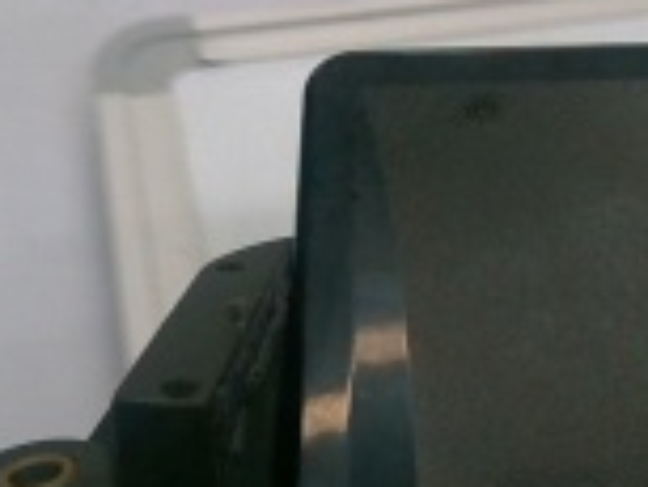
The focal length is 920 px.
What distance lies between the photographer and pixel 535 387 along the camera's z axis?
0.082 meters

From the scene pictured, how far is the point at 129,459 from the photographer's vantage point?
2.78 inches

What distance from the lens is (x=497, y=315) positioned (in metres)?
0.087

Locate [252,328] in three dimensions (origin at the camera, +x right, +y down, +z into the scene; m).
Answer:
(-0.006, 0.008, 0.083)

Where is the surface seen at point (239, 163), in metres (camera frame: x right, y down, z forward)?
(-0.018, -0.018, 0.209)

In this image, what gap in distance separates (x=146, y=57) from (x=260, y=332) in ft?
0.504

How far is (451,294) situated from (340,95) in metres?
0.029

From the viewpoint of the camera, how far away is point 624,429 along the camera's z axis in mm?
78

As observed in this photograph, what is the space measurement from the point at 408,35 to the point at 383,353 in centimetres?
16.0

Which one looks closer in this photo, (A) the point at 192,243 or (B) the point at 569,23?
(A) the point at 192,243

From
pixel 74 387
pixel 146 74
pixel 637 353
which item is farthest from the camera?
pixel 146 74

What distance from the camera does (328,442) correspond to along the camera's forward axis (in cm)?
8.2

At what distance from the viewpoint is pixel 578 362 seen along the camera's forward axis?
83 millimetres

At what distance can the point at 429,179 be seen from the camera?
0.097 meters

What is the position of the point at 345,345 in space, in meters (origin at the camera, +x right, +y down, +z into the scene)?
(0.002, 0.010, 0.088)

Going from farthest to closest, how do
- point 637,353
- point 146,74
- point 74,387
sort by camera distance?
point 146,74
point 74,387
point 637,353

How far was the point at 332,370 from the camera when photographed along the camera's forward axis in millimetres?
87

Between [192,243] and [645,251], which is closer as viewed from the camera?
[645,251]

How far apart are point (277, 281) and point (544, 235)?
0.027m

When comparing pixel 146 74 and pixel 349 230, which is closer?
pixel 349 230

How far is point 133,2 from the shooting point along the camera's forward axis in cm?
25.8

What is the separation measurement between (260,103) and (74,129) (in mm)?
45

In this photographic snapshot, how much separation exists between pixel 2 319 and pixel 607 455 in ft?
0.478
